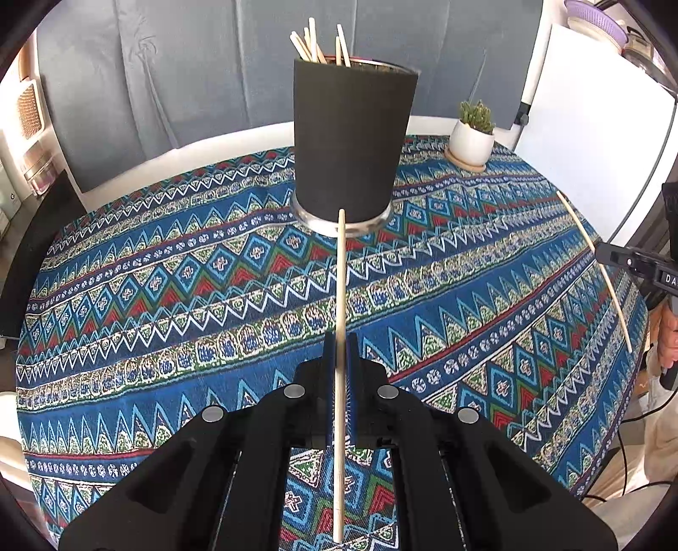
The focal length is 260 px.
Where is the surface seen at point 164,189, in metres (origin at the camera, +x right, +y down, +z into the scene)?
(-0.248, -0.124, 0.300)

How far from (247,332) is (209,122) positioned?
0.399 m

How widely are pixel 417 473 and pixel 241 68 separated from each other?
508mm

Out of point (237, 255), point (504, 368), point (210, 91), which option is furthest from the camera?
point (210, 91)

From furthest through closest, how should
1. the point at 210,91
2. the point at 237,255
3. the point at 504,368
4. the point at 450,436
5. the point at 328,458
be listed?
the point at 210,91
the point at 237,255
the point at 504,368
the point at 328,458
the point at 450,436

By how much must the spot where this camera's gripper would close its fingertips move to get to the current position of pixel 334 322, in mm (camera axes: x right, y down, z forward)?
(-2, 2, 74)

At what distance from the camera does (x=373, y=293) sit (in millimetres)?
223

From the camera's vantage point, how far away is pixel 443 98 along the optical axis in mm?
492

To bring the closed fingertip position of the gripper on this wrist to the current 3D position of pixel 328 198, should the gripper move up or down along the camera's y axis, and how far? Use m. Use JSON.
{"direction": "up", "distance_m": 0.108}

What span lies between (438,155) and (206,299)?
42.2cm

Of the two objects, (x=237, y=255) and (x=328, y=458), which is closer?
(x=328, y=458)

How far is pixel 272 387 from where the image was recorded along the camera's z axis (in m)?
0.170

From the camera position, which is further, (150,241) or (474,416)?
(150,241)

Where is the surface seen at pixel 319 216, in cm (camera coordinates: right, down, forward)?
(-1.8, -6.0, 26.1)

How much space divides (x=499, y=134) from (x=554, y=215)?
463 mm

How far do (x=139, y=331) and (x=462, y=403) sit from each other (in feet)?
0.915

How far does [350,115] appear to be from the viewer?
0.176 meters

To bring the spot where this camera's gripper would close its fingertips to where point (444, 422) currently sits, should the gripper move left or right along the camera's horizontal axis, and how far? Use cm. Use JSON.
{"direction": "right", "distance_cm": 3.3}

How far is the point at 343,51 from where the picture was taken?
0.635ft

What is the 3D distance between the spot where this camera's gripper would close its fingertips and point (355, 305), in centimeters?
8.7

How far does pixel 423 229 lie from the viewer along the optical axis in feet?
0.913

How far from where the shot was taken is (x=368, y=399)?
0.249 feet

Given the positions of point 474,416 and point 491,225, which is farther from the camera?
point 491,225

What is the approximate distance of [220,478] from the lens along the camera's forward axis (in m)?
0.049

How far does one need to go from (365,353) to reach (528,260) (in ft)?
0.801

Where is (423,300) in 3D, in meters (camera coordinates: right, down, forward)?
(0.076, 0.022, 0.222)

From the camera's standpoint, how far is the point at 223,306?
206 millimetres
